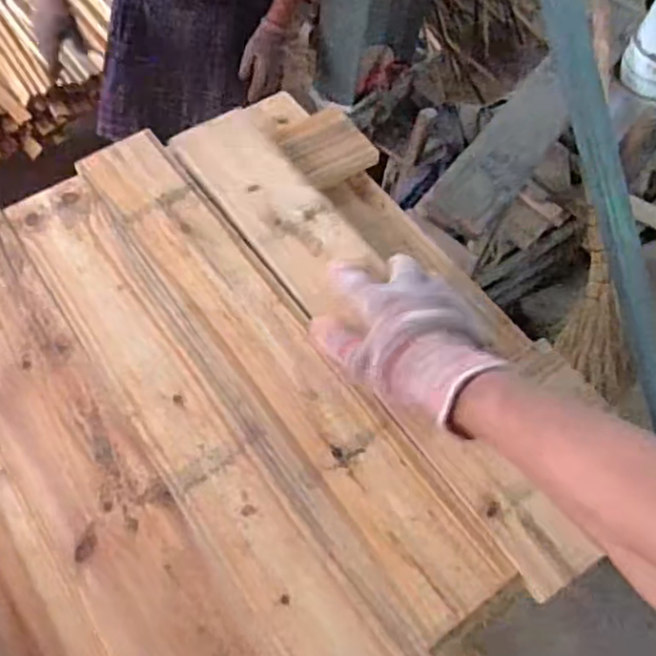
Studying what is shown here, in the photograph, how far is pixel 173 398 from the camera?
546 millimetres

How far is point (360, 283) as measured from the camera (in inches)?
21.72

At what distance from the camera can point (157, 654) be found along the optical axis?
0.46 m

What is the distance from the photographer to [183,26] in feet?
4.83

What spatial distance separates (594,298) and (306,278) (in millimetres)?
1402

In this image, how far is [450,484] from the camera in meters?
0.53

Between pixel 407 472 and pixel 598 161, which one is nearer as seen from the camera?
pixel 407 472

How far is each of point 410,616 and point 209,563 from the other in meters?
0.14

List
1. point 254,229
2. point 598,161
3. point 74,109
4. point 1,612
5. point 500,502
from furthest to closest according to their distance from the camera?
1. point 74,109
2. point 598,161
3. point 254,229
4. point 500,502
5. point 1,612

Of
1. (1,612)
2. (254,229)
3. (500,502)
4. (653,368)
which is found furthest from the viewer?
(653,368)

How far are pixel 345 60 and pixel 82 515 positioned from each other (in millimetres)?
1325

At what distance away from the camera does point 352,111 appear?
167.9 cm

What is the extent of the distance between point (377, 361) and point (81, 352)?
9.53 inches

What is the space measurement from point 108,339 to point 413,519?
10.82 inches

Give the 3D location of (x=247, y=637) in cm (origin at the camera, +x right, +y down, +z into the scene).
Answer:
(-5.3, 19.6, 47.2)

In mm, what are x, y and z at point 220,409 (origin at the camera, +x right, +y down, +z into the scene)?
(-83, 62, 543)

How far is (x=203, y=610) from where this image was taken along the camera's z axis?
0.48 metres

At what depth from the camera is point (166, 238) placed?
2.032ft

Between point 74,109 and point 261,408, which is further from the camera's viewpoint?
point 74,109

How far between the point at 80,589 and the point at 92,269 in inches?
10.21

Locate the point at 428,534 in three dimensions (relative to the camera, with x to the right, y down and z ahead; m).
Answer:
(0.068, 0.141, 0.508)

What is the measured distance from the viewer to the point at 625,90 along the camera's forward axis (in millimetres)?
1641

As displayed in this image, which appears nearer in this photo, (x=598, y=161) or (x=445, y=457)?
(x=445, y=457)
